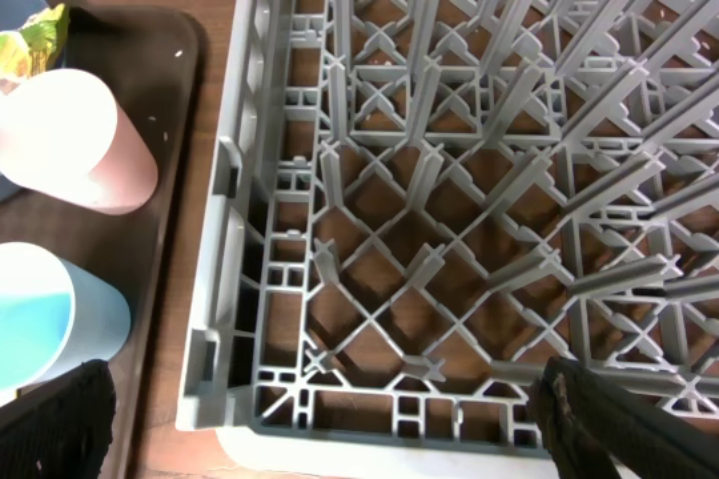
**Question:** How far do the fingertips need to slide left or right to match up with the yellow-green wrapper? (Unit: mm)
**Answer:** 232 millimeters left

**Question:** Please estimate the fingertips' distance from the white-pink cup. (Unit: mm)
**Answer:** 252 millimeters

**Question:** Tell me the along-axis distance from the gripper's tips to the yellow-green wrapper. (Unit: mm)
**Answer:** 277 millimeters

